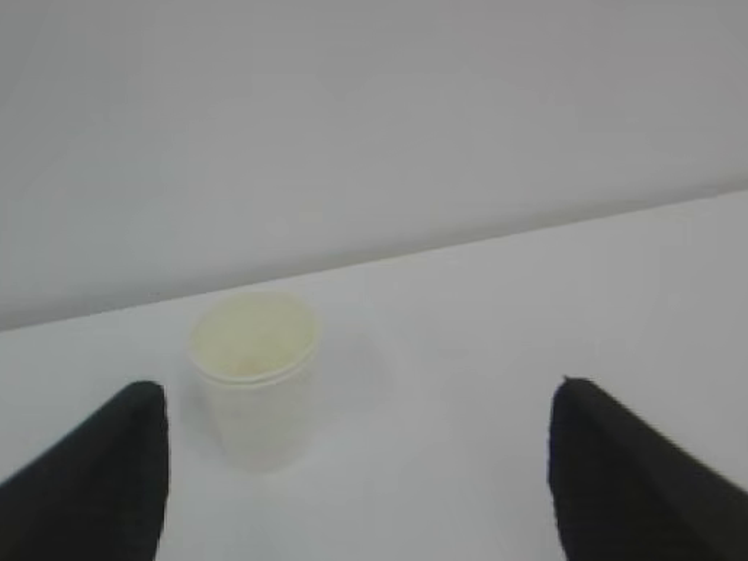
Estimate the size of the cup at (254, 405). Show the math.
Actual span ≈ 9.9 cm
Endpoints: (254, 292), (254, 471)
Span in pixels = 471 - 292 = 179 px
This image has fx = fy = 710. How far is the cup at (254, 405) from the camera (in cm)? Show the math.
Distance = focal length × actual span / span in pixels = 710 × 9.9 / 179 = 39.3 cm
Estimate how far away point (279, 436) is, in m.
0.381
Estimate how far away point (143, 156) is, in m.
0.470
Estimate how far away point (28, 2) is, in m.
0.394
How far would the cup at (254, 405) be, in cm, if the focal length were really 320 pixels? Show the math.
Distance = focal length × actual span / span in pixels = 320 × 9.9 / 179 = 17.7 cm
